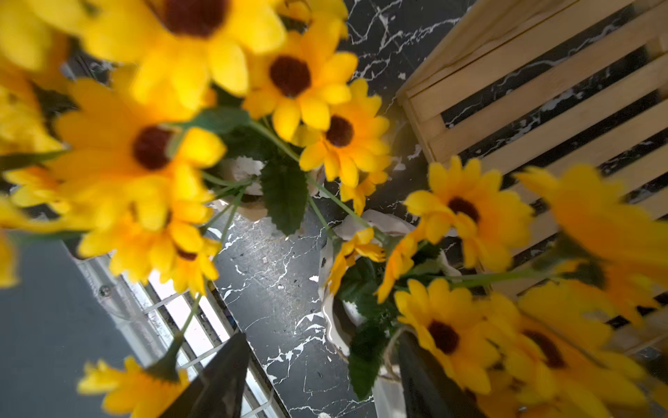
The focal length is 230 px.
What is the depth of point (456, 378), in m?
0.075
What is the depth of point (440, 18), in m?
0.191
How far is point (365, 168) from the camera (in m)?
0.087
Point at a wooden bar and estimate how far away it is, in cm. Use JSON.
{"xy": [550, 77], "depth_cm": 17.9}
